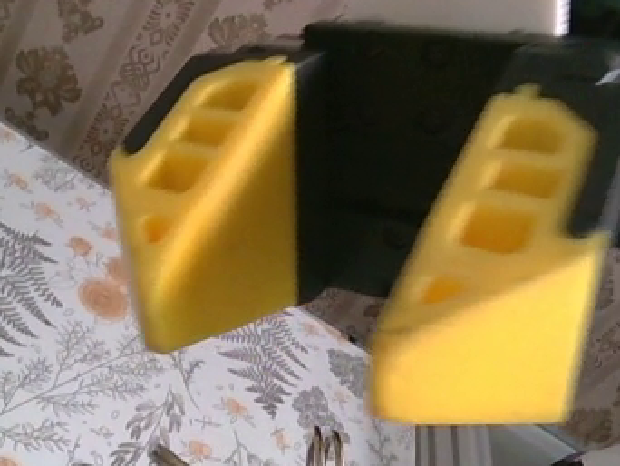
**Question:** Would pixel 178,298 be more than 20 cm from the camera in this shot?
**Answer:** No.

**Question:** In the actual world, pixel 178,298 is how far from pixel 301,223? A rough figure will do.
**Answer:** Looks like 5 cm.

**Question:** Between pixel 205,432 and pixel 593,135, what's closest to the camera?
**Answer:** That's pixel 593,135.

